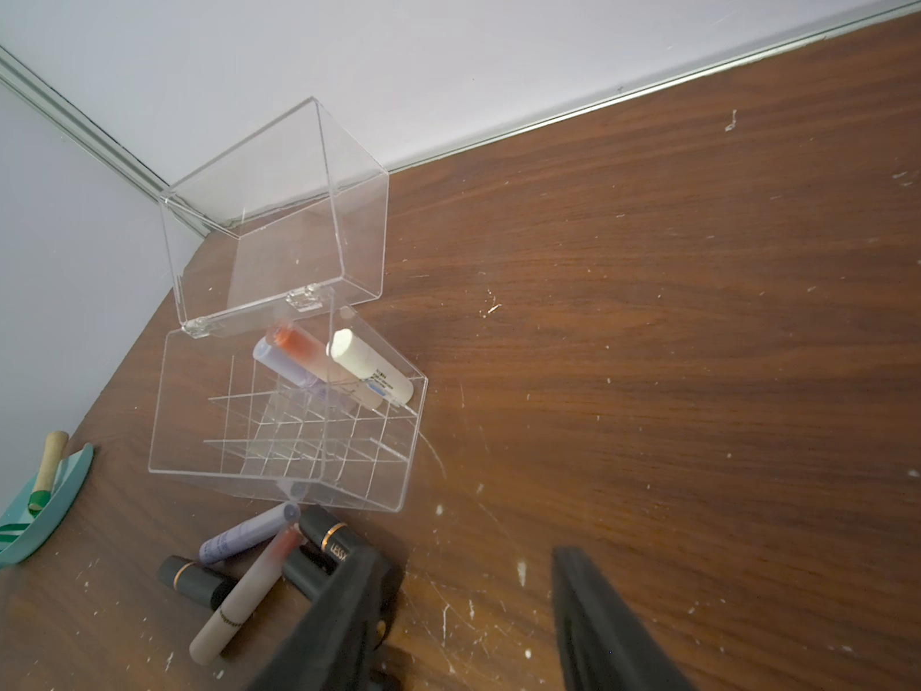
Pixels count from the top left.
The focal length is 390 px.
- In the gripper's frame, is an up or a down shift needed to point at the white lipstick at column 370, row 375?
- Down
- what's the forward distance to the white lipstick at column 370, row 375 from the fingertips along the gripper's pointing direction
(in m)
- 0.155 metres
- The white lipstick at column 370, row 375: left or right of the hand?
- Left
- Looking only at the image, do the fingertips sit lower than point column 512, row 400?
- Yes
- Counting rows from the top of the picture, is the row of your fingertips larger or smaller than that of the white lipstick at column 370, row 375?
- Larger
